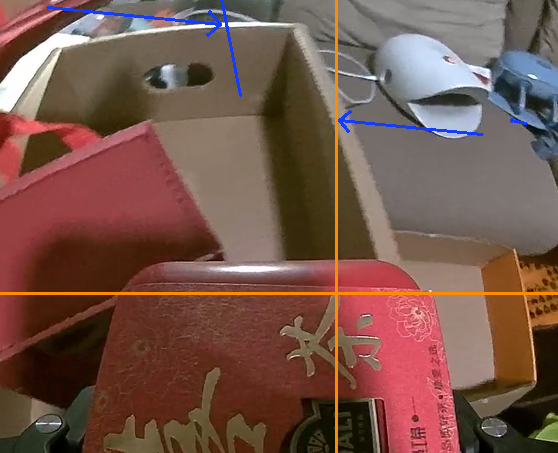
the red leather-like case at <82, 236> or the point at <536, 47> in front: red leather-like case at <82, 236>
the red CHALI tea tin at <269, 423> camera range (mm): 59
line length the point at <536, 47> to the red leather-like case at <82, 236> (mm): 1074
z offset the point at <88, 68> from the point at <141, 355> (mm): 231
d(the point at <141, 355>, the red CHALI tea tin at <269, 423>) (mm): 29
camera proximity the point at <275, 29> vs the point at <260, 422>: point at <260, 422>
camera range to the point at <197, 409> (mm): 61
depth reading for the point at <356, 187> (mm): 185
